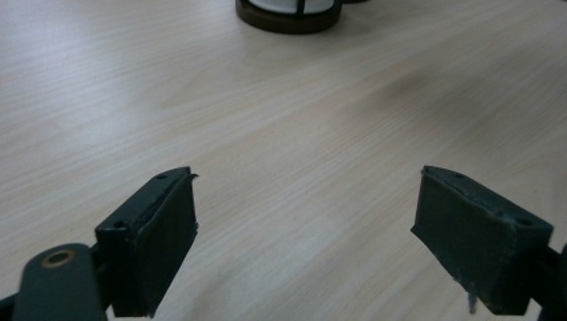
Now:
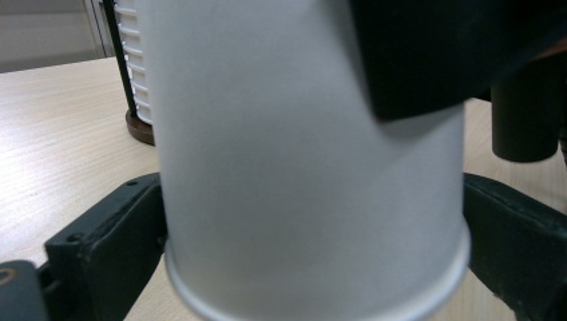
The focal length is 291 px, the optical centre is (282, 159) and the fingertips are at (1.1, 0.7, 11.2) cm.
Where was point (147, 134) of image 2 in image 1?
[262, 18]
